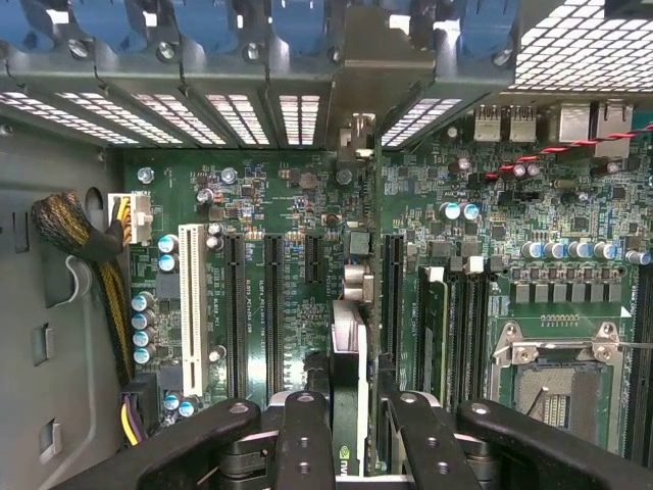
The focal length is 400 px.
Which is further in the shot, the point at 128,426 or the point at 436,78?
the point at 128,426

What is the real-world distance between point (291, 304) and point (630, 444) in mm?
210

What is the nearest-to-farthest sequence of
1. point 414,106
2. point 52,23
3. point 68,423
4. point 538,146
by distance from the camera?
point 52,23 → point 414,106 → point 68,423 → point 538,146

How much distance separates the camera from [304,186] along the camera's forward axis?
0.206 m

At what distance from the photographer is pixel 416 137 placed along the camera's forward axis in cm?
17.4

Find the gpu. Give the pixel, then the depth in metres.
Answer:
(349, 369), 0.128 metres

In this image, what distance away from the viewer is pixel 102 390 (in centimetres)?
19.1

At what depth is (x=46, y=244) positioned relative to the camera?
0.495ft

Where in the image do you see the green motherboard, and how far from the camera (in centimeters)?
[510, 204], 21.1 centimeters

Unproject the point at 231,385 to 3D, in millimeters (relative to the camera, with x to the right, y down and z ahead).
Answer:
(-50, 71, 210)

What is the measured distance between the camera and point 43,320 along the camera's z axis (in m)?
0.149

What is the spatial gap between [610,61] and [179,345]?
222mm

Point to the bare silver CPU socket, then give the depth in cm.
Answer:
[556, 373], 22.0 cm

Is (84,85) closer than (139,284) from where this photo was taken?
Yes

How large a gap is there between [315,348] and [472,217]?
105 millimetres

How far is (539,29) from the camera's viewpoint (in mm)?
115

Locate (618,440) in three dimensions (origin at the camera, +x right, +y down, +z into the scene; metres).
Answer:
(0.168, 0.109, 0.227)

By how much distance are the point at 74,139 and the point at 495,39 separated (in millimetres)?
161

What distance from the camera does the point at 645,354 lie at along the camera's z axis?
0.221 metres

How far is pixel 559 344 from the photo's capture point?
215 mm
